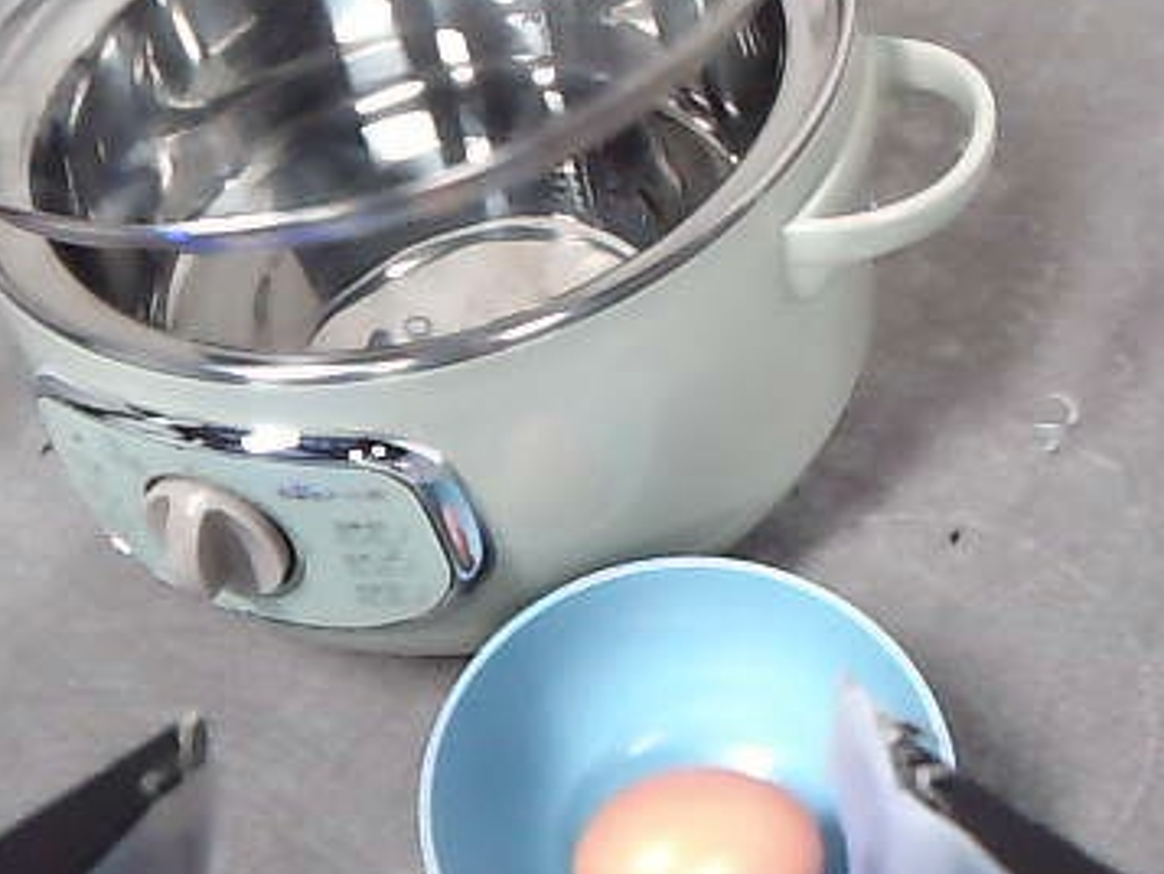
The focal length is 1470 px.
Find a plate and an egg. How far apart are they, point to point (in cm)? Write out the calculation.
Plate: pixel (546, 709), depth ≈ 37.3 cm
Egg: pixel (702, 862), depth ≈ 33.6 cm
Offset across the image ≈ 4.6 cm
Depth offset = 37.3 - 33.6 = 3.7 cm
Total distance = √(offset across the image² + depth offset²) = √(4.6² + 3.7²) = 5.9 cm
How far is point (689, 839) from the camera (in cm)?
33.8
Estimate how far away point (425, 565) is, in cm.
35.4
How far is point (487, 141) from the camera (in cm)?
47.9
